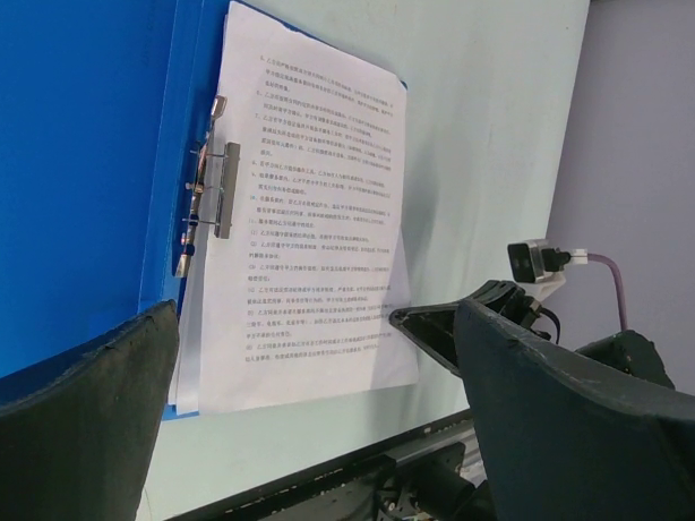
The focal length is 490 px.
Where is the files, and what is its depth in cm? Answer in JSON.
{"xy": [311, 203], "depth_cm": 43.4}
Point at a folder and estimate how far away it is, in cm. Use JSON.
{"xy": [7, 148], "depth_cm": 26.6}
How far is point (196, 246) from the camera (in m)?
0.361
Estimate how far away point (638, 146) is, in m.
0.762
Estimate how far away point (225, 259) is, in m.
0.382
